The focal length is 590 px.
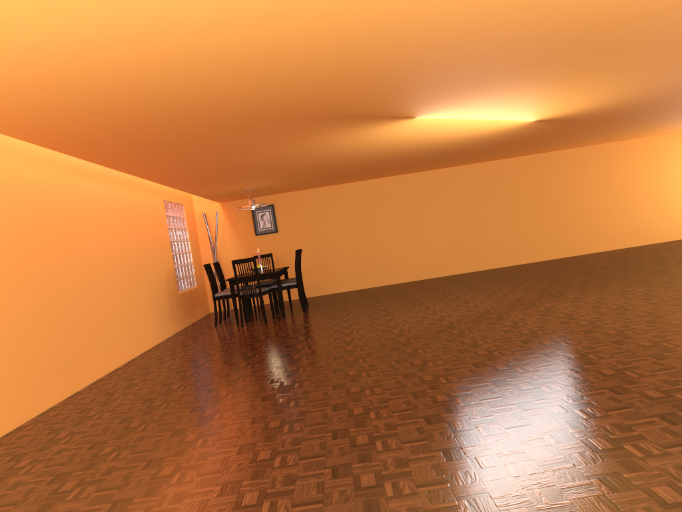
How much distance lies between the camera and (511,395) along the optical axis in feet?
9.23

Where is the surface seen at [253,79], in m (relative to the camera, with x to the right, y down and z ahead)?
(-0.44, -0.88, 2.97)

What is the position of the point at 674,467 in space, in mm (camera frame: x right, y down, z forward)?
(1034, 656, 1832)

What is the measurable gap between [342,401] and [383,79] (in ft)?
5.93

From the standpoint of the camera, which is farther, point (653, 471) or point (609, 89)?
point (609, 89)

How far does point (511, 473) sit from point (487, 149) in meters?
6.22

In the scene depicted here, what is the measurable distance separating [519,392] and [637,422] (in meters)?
0.65

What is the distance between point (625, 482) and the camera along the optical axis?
5.86ft

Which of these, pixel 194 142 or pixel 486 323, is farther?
pixel 486 323

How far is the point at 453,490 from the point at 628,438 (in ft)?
2.29

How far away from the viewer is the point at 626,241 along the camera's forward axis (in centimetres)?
954

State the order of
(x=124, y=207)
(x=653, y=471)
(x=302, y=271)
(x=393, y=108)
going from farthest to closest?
(x=302, y=271) → (x=124, y=207) → (x=393, y=108) → (x=653, y=471)

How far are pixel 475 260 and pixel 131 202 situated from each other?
17.8 ft

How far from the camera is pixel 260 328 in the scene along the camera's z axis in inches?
261

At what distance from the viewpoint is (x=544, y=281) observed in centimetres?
687

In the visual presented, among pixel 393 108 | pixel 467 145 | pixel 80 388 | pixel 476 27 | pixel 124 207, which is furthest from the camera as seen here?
pixel 467 145

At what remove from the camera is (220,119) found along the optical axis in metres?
3.72

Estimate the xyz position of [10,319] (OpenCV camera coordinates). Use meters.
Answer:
(-2.13, 0.41, 3.81)

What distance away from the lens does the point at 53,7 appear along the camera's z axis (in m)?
1.85

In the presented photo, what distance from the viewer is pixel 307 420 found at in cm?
291

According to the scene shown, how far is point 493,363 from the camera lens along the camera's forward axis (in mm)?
3454

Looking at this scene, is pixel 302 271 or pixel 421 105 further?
pixel 302 271

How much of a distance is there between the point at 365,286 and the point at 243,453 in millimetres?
6989
